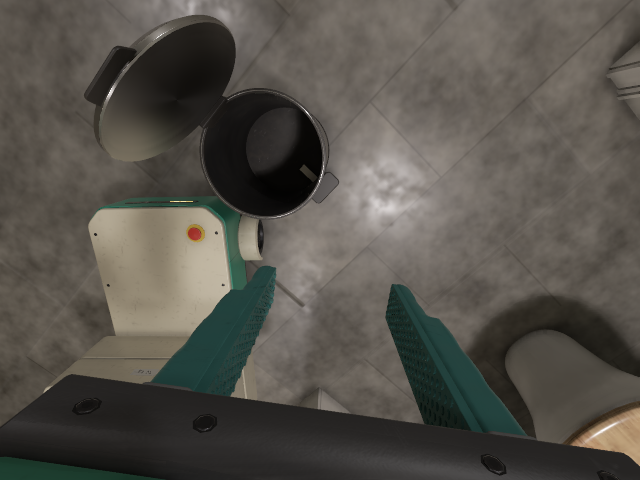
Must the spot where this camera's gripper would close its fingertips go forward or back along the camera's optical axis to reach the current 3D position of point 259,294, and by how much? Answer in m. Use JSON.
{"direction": "back", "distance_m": 0.048}

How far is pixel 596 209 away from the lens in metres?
0.961

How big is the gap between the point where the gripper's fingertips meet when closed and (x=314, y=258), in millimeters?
845

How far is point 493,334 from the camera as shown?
1.107 metres

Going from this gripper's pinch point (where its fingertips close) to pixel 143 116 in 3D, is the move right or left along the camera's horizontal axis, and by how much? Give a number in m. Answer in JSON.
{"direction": "left", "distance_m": 0.251}

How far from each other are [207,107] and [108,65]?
0.243 metres

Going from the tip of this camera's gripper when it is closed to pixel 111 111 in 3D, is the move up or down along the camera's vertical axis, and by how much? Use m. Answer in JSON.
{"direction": "up", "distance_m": 0.188}

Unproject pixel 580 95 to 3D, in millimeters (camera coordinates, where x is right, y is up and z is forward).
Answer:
(711, 394, 870)

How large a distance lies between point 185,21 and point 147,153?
22.7 cm

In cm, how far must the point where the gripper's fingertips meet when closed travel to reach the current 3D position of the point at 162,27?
36.2

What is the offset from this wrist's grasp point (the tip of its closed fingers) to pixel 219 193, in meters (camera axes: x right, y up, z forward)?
(-0.211, 0.128, 0.441)

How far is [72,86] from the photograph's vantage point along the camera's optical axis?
3.017 feet

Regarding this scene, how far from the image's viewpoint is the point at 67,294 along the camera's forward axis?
1.132m

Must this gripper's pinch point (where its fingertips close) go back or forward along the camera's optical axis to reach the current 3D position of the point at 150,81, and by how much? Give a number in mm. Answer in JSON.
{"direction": "forward", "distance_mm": 191}

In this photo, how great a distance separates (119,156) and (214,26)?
0.226 metres

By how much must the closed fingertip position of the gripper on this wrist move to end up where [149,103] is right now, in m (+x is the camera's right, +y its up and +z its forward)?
(-0.236, 0.217, 0.223)

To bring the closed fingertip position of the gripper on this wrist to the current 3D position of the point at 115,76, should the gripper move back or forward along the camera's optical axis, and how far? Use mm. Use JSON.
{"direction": "forward", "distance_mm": 146}

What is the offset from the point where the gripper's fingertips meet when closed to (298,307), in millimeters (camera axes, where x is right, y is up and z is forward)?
(-82, -201, 902)

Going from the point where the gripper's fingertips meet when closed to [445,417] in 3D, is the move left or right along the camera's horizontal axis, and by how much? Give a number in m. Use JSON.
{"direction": "right", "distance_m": 0.033}

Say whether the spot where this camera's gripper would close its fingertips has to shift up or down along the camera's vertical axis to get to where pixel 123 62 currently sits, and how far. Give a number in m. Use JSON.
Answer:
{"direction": "up", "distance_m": 0.226}
